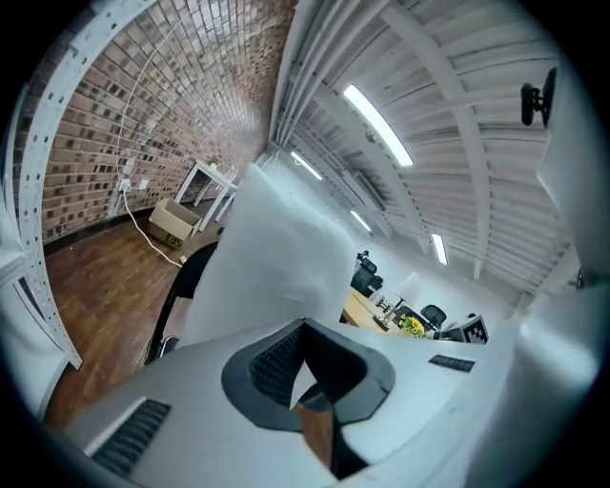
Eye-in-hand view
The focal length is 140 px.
depth at point x=264, y=151 (metres) = 4.27
point x=396, y=209 camera depth (metres) = 3.66
point x=221, y=228 distance to camera (metres) = 2.18
